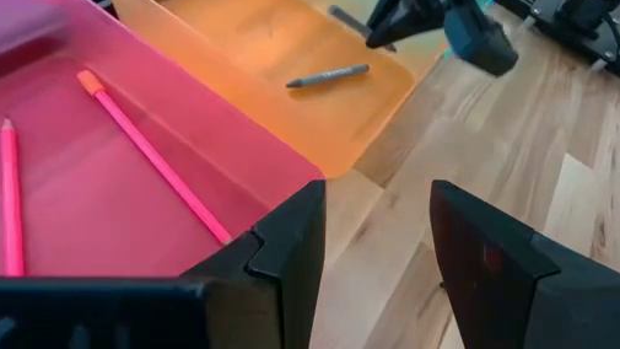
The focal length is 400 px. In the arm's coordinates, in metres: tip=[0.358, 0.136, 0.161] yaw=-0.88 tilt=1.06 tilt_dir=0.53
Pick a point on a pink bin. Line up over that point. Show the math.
Pink bin: pixel (113, 225)
Spot straight below the gripper: (289, 339)
Offset right in the picture ≈ -0.117 m
Offset up in the picture ≈ 0.058 m
Picture right, in the arm's axes = (cos(yaw), sin(yaw)) = (cos(-0.88), sin(-0.88)) = (0.637, -0.771)
Picture up, in the arm's axes = (-sin(yaw), cos(yaw)) = (0.771, 0.637)
Move = offset right × picture right + offset up × picture up = -0.117 × (0.637, -0.771) + 0.058 × (0.771, 0.637) = (-0.030, 0.127) m
New position = tip + move = (0.358, 0.136) + (-0.030, 0.127) = (0.328, 0.263) m
Length of the move = √((-0.030)² + 0.127²) = 0.130 m
Already lined up (within 0.02 m)? 0.130 ≥ 0.02, so no
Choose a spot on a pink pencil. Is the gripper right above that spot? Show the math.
Pink pencil: pixel (91, 84)
Spot straight below the gripper: (289, 339)
Offset right in the picture ≈ -0.166 m
Offset up in the picture ≈ 0.159 m
Picture right, in the arm's axes = (cos(yaw), sin(yaw)) = (cos(-0.88), sin(-0.88)) = (0.637, -0.771)
Picture up, in the arm's axes = (-sin(yaw), cos(yaw)) = (0.771, 0.637)
Move = offset right × picture right + offset up × picture up = -0.166 × (0.637, -0.771) + 0.159 × (0.771, 0.637) = (0.017, 0.229) m
New position = tip + move = (0.358, 0.136) + (0.017, 0.229) = (0.375, 0.365) m
Length of the move = √(0.017² + 0.229²) = 0.230 m
Lined up (within 0.02 m)? 0.230 ≥ 0.02, so no
